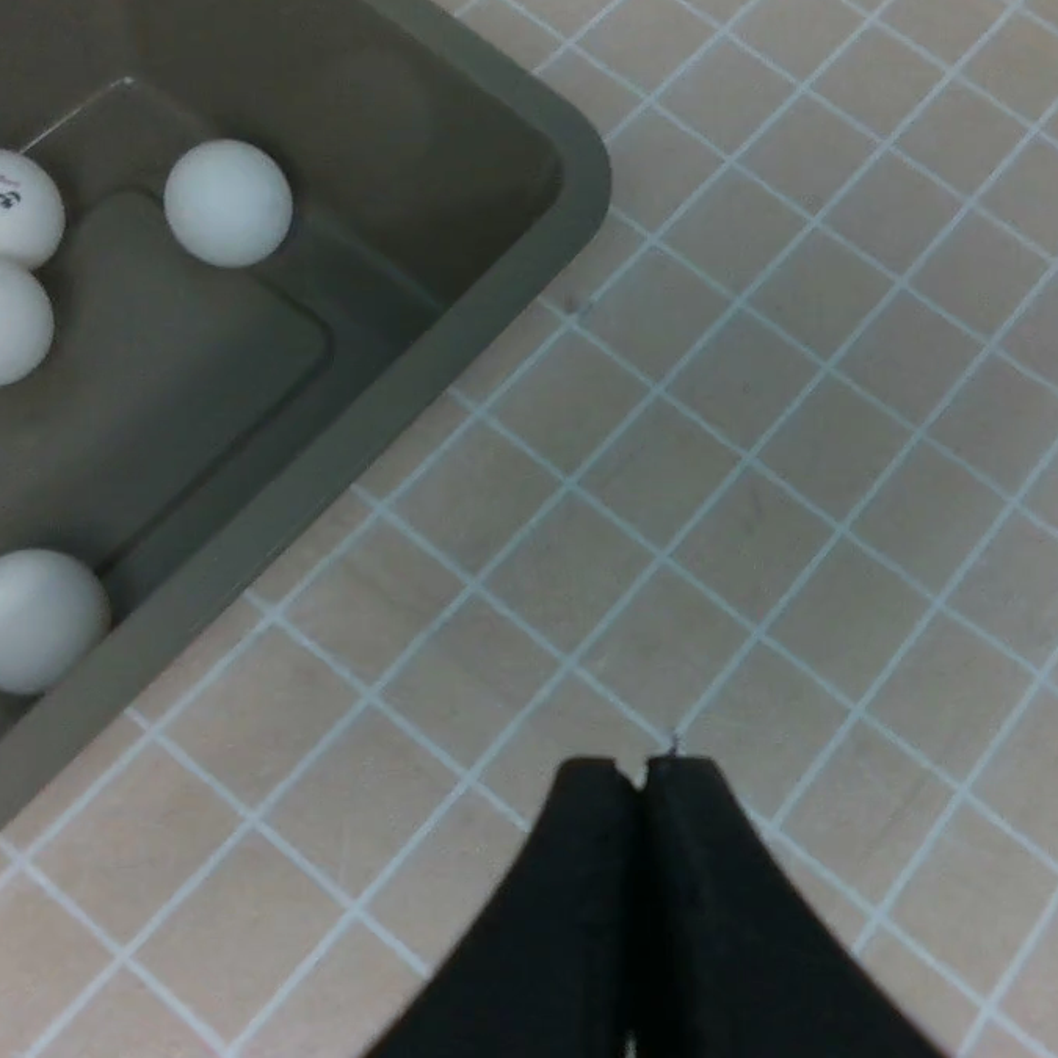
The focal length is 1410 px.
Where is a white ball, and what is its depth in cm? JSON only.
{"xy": [228, 198], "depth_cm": 45.2}
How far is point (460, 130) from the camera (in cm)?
42.9
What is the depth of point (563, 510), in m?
0.46
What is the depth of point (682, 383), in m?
0.48
